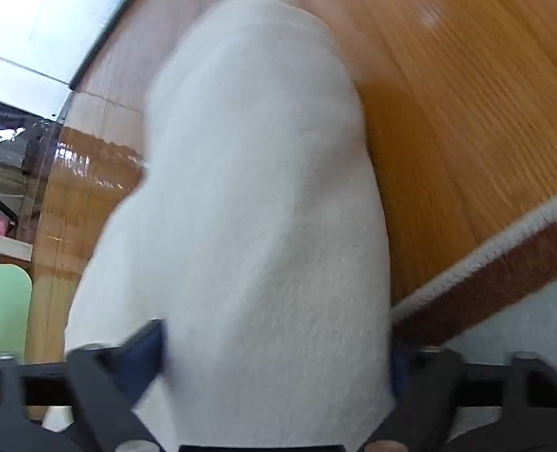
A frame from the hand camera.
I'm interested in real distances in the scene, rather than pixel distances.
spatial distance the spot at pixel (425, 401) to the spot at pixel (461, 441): 15 millimetres
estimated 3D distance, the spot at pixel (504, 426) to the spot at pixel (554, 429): 10 millimetres
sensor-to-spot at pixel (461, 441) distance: 57 millimetres
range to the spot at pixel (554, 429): 56 millimetres
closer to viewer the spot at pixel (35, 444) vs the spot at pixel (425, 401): the spot at pixel (35, 444)
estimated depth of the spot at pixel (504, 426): 59 millimetres
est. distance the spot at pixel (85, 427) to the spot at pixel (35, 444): 12 millimetres
